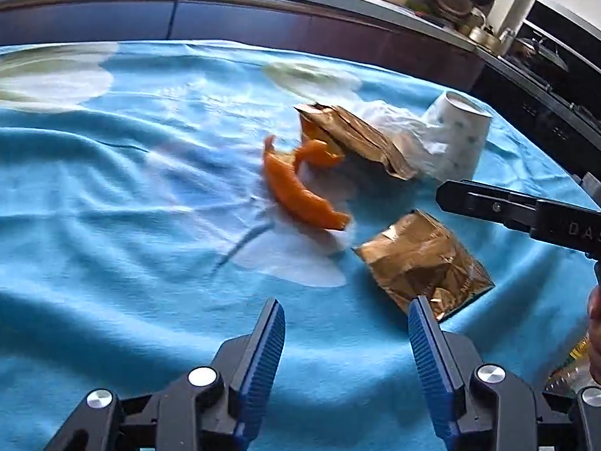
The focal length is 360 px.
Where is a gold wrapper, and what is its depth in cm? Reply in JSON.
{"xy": [424, 262], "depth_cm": 21.5}
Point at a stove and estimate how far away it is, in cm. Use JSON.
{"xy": [546, 66], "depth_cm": 139.3}
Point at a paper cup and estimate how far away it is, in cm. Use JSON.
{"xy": [462, 137], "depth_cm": 32.2}
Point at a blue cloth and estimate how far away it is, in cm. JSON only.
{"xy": [49, 219], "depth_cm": 14.1}
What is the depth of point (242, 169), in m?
0.238
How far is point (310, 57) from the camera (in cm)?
43.8
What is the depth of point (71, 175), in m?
0.167
